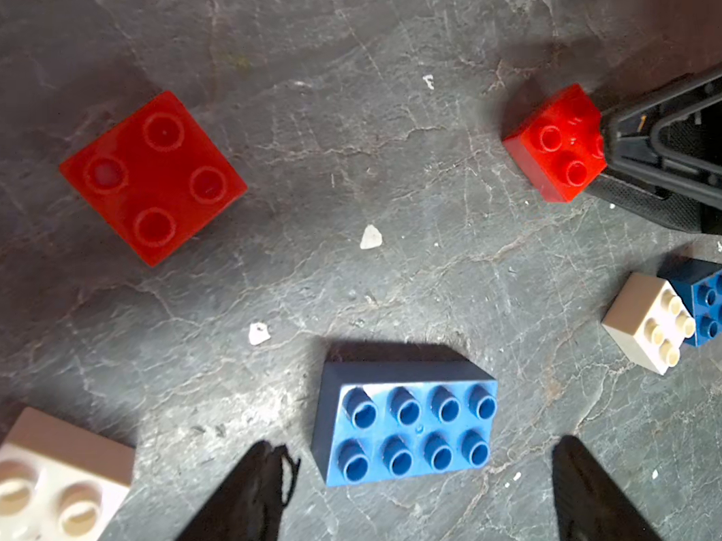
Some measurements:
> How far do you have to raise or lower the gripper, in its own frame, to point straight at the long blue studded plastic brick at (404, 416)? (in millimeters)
down: 44 millimetres
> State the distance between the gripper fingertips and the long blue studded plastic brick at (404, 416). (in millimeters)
roughly 65 millimetres
